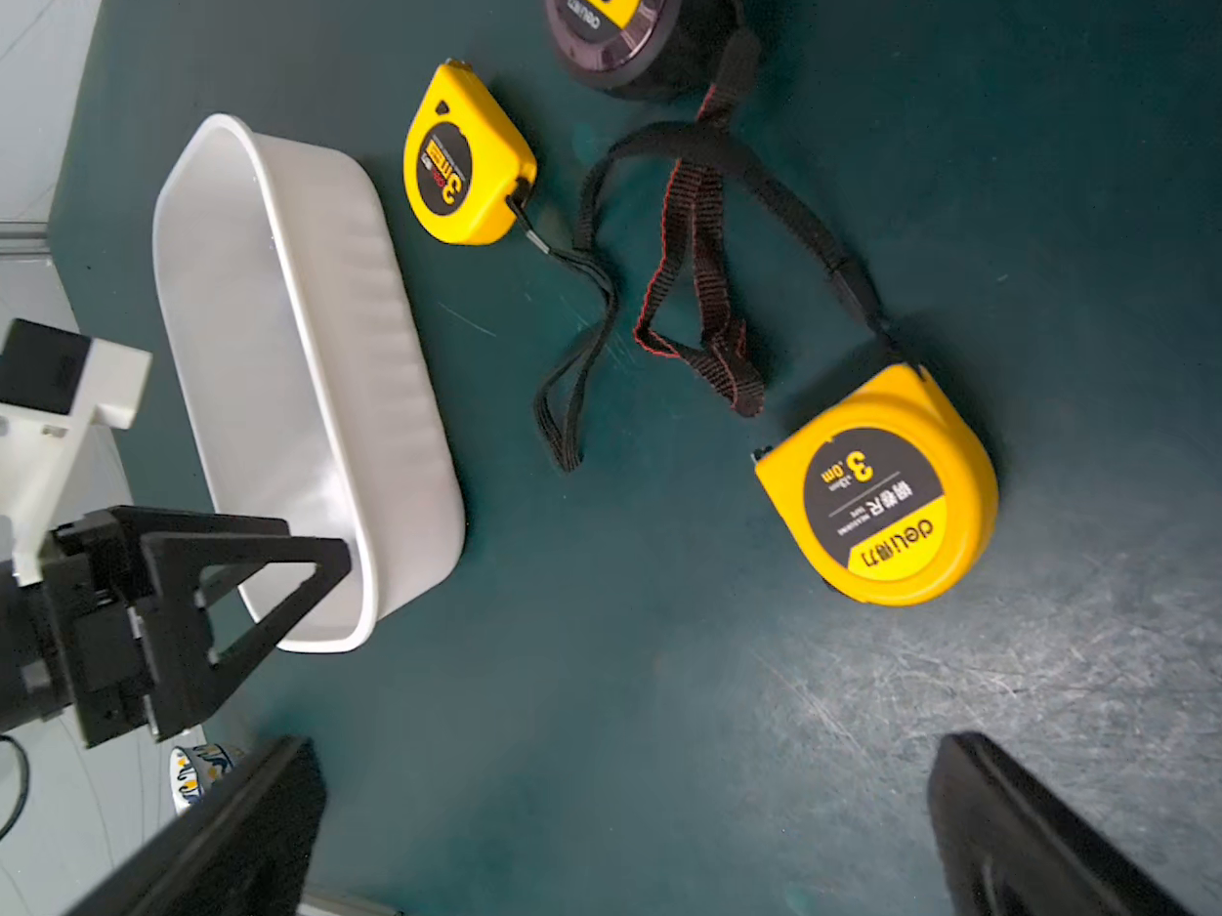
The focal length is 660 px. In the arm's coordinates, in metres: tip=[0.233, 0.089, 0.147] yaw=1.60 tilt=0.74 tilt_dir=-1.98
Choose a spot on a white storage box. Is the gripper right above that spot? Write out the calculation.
White storage box: pixel (339, 406)
Spot straight below the gripper: (874, 547)
Gap right in the image ≈ -0.221 m
Gap up in the image ≈ 0.016 m
Image right, in the arm's axes = (cos(yaw), sin(yaw)) = (cos(1.60), sin(1.60)) = (-0.029, 1.000)
Image up, in the arm's axes = (-sin(yaw), cos(yaw)) = (-1.000, -0.029)
Move = gap right * image right + gap up * image up = -0.221 * (-0.029, 1.000) + 0.016 * (-1.000, -0.029) = (-0.010, -0.221) m
Target = tip + move = (0.233, 0.089) + (-0.010, -0.221) = (0.223, -0.132) m
Distance to move = sqrt((-0.010)^2 + (-0.221)^2) = 0.221 m
Lined up (within 0.02 m)? 0.221 >= 0.02, so no
